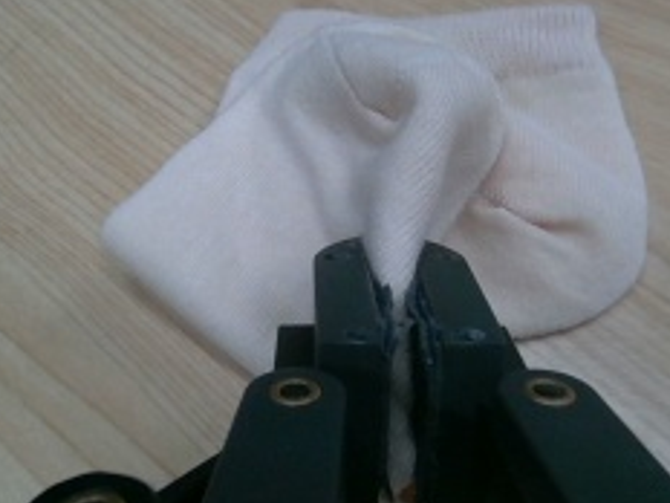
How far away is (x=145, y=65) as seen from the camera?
0.15m

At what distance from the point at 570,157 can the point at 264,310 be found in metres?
0.05

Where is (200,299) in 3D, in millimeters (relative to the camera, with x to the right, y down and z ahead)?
(-21, 7, 97)

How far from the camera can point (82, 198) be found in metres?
0.14

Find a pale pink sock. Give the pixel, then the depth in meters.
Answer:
(402, 160), 0.090 meters

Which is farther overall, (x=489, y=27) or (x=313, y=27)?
(x=313, y=27)

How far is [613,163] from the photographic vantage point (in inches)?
4.56

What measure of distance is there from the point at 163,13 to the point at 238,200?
88 mm

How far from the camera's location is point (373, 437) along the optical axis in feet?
0.24

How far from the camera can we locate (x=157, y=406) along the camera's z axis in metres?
0.12

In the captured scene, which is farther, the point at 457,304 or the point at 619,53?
the point at 619,53

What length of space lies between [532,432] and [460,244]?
4.0 centimetres

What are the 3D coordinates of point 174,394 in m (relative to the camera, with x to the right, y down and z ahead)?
(-0.030, 0.027, 0.116)

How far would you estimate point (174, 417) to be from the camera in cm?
11.4

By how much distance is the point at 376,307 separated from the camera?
0.266 ft

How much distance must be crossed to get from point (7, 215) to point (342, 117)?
0.288ft

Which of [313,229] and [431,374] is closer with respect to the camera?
[431,374]

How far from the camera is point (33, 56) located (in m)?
0.16
